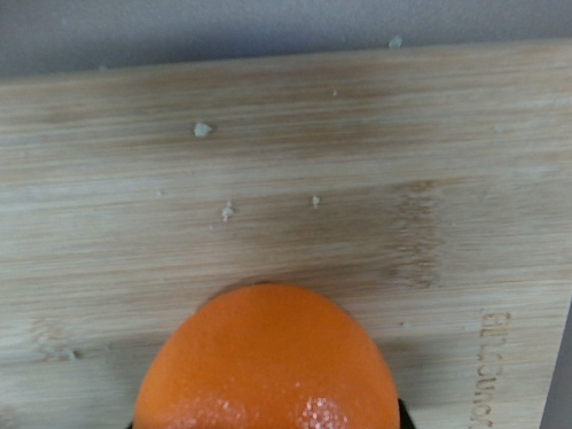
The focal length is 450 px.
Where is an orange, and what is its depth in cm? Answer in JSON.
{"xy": [268, 414], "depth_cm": 10.4}
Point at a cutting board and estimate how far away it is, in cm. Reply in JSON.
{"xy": [416, 185], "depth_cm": 12.8}
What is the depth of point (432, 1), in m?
0.120
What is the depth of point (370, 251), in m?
0.138
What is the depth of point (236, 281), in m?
0.141
